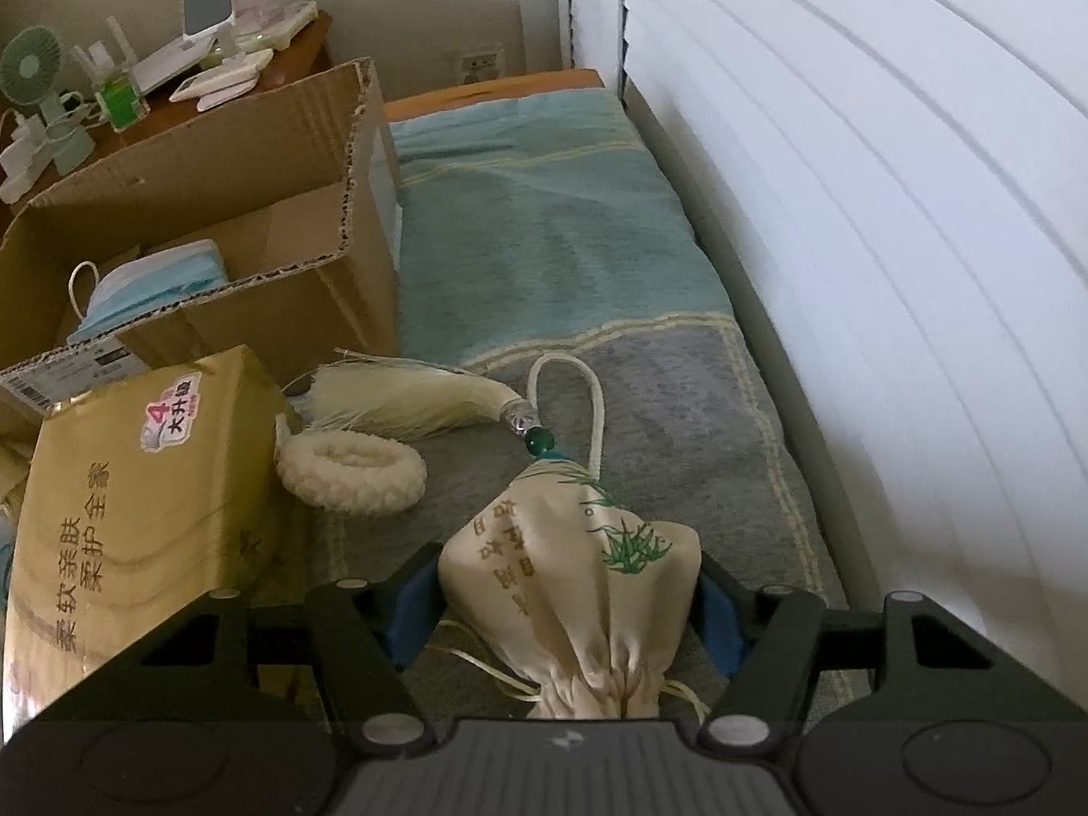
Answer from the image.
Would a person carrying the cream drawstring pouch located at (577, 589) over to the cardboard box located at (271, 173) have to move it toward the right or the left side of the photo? left
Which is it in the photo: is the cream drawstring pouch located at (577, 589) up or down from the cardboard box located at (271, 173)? down
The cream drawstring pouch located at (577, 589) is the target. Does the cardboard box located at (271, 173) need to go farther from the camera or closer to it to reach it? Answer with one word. closer
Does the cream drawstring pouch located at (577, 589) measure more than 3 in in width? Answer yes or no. no
